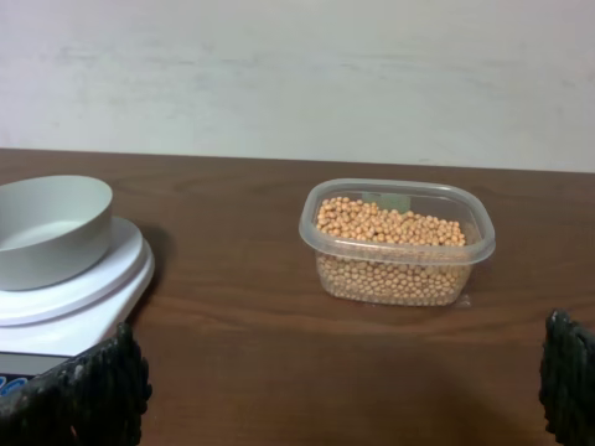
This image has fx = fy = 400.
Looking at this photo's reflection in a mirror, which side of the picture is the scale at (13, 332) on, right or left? right
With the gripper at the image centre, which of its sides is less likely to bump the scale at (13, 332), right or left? right
